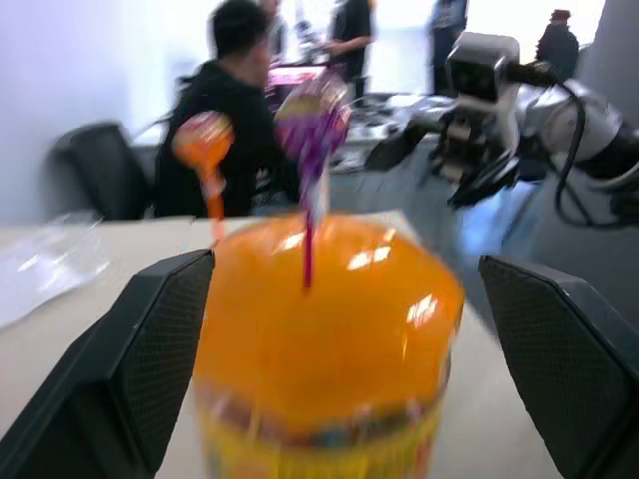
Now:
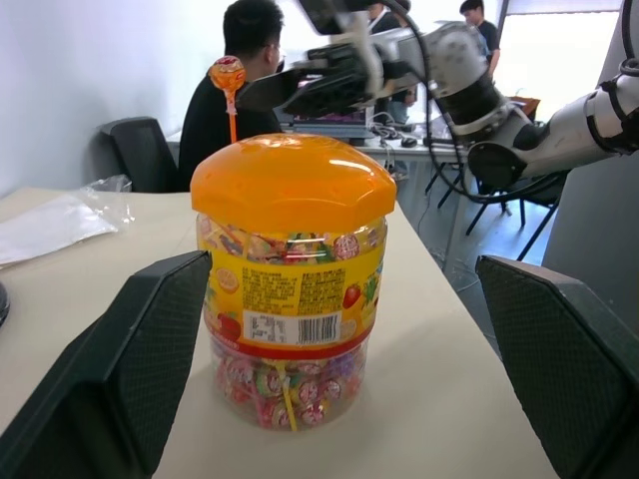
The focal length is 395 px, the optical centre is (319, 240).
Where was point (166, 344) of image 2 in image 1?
on the gripper
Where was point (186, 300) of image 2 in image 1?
on the gripper
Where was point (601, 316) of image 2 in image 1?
on the gripper
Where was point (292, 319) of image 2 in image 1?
out of view
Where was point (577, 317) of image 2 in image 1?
on the gripper
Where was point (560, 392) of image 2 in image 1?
on the gripper
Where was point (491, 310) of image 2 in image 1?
on the gripper
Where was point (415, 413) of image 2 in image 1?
out of view
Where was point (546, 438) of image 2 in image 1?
on the gripper
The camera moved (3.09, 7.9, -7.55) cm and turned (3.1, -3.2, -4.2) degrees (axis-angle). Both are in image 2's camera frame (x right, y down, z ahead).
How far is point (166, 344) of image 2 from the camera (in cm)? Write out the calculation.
In image 1: it moves with the camera, so can't triangulate
Depth by eye ≈ 7.2 cm
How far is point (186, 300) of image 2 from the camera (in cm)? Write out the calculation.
In image 1: it moves with the camera, so can't triangulate
Depth by eye ≈ 8.4 cm
